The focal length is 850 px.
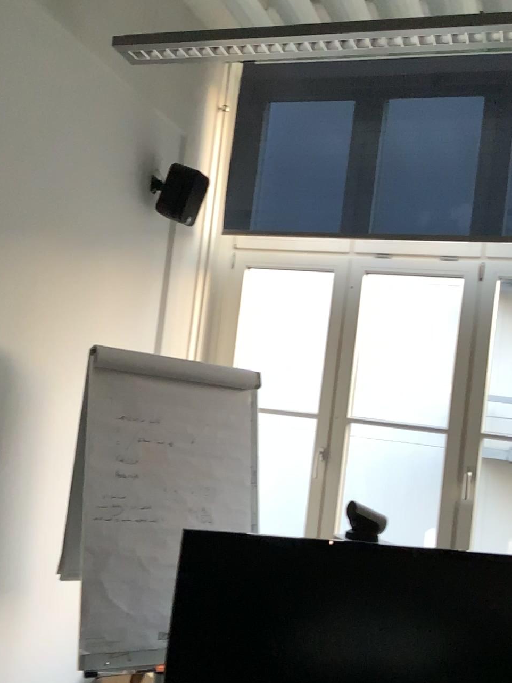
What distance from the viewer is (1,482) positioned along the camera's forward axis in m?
2.85

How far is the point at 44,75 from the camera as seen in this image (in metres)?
2.90

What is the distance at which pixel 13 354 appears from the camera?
113 inches

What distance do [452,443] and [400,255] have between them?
916mm

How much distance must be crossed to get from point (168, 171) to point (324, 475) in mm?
1636

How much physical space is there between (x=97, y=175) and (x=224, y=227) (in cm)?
113

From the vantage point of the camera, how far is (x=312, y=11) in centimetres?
341

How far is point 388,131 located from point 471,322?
3.43 feet

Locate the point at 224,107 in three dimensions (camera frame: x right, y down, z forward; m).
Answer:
(-0.15, -1.14, 4.18)

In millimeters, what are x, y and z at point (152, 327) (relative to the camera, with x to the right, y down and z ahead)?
(-457, -63, 3758)

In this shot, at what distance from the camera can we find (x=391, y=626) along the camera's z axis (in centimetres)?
274

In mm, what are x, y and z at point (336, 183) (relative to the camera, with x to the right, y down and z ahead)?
(399, -783, 4236)

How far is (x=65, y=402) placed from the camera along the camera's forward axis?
315 centimetres

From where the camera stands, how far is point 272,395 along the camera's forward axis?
4.39 m

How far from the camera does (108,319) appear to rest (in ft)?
11.2

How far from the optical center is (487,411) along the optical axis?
3843mm

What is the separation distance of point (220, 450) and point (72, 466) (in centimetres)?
54

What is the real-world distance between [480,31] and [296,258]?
1.70m
